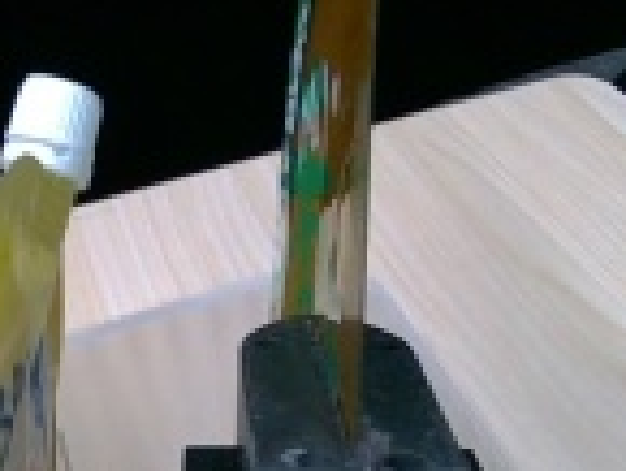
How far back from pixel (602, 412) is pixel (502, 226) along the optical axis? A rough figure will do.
0.08 m
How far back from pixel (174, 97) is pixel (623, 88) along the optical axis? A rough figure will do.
0.36 m
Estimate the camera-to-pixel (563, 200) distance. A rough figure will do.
0.48 m
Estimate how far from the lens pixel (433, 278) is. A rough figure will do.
0.45 m
